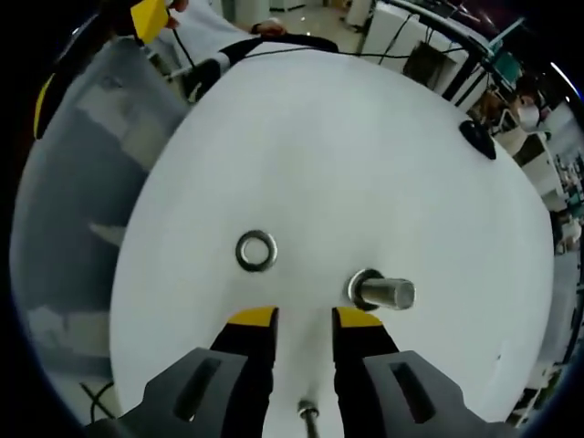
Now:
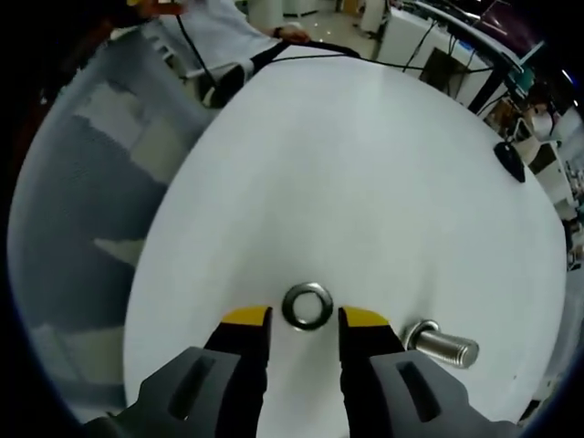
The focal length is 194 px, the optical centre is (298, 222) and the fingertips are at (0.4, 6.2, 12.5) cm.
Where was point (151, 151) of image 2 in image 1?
[138, 142]
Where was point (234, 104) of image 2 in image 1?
[210, 98]
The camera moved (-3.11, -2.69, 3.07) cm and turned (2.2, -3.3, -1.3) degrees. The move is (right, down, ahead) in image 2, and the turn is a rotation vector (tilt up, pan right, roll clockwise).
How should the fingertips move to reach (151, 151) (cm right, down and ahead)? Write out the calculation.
In image 1: (138, 142)
Lens distortion: too large to triangulate
Depth by eye ~ 16.2 cm
Right of the camera ~ -16.6 cm
Down from the camera ~ -8.1 cm
From the fingertips = (right, down, depth) - fingertips = (-16.6, -8.1, 16.2) - (0.4, 6.2, 12.5) = (-17.0, -14.3, 3.7) cm
Between the fingers? no
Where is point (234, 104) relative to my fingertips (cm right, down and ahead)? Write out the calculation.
In image 1: (210, 98)
Lens distortion: too large to triangulate
Depth by eye ~ 18.9 cm
Right of the camera ~ -7.5 cm
Down from the camera ~ -14.0 cm
From the fingertips = (right, down, depth) - fingertips = (-7.5, -14.0, 18.9) - (0.4, 6.2, 12.5) = (-7.9, -20.2, 6.4) cm
Between the fingers? no
